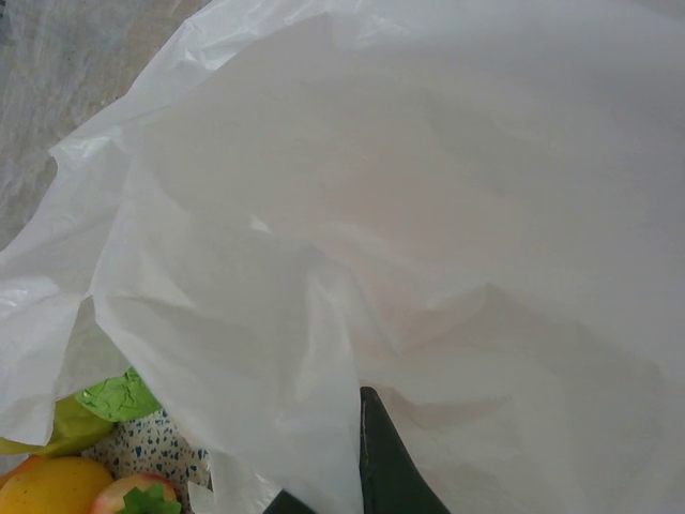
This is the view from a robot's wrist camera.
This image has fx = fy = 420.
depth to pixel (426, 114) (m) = 0.221
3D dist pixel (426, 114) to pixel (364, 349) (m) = 0.127
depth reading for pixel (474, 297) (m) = 0.198
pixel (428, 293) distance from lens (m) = 0.206
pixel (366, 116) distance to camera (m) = 0.234
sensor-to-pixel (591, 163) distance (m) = 0.186
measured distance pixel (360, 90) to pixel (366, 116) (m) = 0.015
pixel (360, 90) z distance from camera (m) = 0.234
